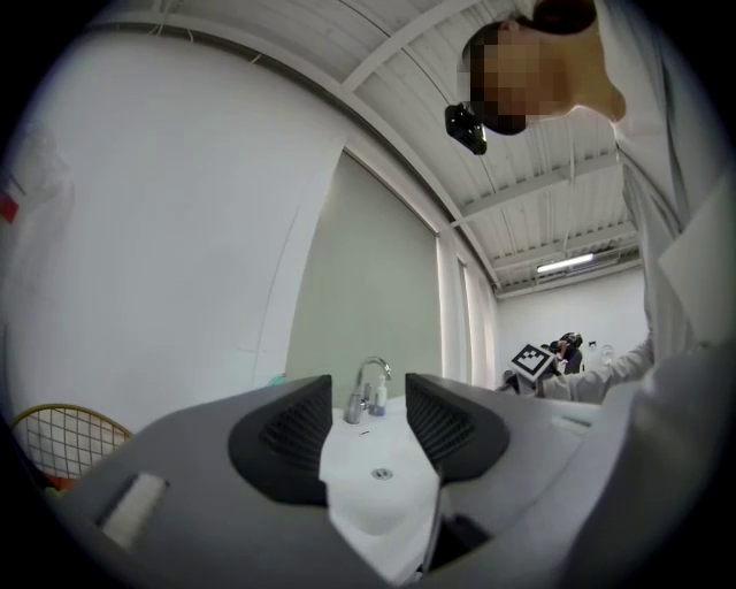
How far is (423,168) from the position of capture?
1416 millimetres

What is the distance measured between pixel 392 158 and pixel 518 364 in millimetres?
1770

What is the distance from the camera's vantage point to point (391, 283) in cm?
125.3

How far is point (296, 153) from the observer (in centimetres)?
69.4

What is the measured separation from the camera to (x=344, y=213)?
1.05 m

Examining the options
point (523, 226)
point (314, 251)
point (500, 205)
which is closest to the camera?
point (314, 251)

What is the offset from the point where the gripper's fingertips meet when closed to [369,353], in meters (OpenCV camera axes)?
(-0.011, 0.302, 0.862)

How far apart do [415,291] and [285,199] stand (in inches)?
46.89

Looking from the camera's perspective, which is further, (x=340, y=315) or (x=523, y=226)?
(x=523, y=226)

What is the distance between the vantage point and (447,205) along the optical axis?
1.81 metres

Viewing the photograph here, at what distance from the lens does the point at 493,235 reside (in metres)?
2.42

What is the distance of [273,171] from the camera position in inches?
23.42

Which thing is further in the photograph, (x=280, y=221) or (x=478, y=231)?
(x=478, y=231)

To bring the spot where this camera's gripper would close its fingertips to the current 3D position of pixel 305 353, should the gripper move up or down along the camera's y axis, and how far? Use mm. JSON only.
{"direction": "down", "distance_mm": 215}

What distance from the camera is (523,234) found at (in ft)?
7.33

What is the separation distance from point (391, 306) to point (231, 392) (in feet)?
3.29

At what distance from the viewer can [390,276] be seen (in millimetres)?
1257

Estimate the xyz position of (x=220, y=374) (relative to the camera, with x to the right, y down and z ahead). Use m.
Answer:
(-0.414, 0.227, 0.364)

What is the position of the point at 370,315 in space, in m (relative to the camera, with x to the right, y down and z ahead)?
(0.004, 0.140, 1.037)

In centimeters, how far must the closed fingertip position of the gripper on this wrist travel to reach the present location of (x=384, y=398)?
67.7

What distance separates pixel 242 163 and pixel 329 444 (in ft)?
3.37

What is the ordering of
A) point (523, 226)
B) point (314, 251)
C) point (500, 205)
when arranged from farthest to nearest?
point (523, 226)
point (500, 205)
point (314, 251)

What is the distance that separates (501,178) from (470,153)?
537 mm

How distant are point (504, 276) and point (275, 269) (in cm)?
457.9

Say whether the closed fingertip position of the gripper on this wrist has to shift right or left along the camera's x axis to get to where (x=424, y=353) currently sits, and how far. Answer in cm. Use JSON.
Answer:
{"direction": "right", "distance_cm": 45.8}

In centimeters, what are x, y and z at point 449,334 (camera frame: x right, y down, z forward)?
(81.2, 43.0, 167.3)

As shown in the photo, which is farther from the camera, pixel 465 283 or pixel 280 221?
pixel 465 283
